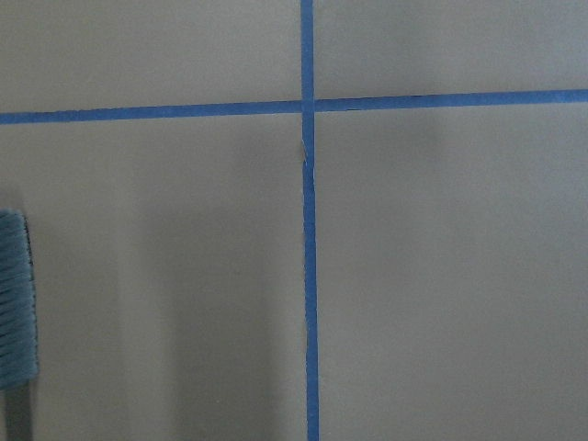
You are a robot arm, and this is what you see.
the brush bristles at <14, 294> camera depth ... 37.0cm.
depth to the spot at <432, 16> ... 34.5cm.
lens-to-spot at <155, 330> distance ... 36.7cm.
